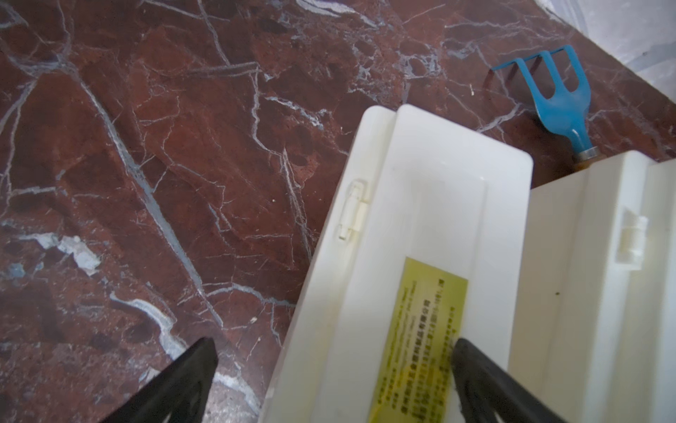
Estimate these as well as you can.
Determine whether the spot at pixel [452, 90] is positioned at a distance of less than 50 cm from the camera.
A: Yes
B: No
A
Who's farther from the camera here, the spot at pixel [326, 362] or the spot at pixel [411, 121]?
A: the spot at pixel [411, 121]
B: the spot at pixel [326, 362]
A
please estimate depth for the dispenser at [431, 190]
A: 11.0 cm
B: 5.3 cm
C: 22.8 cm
A
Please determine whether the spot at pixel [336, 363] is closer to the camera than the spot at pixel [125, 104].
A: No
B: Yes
B
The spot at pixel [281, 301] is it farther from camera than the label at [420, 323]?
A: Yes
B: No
A
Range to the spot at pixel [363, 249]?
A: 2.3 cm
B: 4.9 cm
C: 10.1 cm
C
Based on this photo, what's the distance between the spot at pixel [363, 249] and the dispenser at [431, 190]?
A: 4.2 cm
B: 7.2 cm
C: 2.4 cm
A
